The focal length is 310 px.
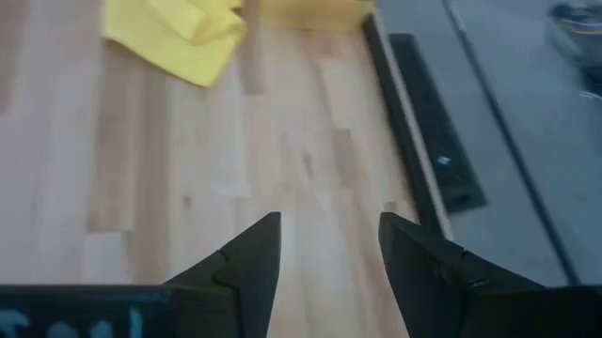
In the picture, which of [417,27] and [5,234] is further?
[417,27]

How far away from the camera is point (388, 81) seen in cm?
49.3

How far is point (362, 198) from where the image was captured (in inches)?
16.35

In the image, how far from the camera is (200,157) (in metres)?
0.380

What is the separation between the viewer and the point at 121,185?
0.343 m

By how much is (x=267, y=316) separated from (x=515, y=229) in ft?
5.965

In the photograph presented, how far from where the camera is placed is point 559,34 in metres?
2.349

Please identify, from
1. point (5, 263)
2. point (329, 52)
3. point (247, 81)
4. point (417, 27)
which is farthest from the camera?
point (417, 27)

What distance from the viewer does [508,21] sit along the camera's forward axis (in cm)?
224.2

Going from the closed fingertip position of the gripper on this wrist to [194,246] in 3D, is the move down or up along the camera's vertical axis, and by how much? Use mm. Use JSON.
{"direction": "down", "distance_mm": 65}

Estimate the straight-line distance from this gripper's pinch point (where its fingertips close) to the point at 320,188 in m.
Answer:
0.297

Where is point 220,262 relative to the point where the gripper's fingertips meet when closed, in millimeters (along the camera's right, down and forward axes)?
(-29, 2, -42)

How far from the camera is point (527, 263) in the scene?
146.1cm

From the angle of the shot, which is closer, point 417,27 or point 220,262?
point 220,262

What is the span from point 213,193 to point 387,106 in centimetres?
29.9

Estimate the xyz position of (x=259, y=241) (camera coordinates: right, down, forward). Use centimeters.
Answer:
(-1.1, 1.8, 8.0)

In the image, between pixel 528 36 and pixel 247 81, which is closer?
pixel 247 81

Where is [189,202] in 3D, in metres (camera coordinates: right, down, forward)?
(-0.132, 0.036, 0.356)

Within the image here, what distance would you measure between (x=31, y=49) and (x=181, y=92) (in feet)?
0.600

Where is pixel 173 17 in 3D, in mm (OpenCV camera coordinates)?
(-185, -222, 436)

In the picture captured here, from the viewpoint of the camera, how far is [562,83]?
211.8 cm

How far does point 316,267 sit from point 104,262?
0.747 ft

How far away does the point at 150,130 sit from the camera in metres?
0.376

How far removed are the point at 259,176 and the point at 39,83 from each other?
28.5 cm

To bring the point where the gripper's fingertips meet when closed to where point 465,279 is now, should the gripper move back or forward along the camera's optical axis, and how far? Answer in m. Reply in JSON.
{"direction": "back", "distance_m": 0.049}

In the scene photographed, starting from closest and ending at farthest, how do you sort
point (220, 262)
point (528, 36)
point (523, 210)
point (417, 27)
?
point (220, 262) → point (523, 210) → point (417, 27) → point (528, 36)
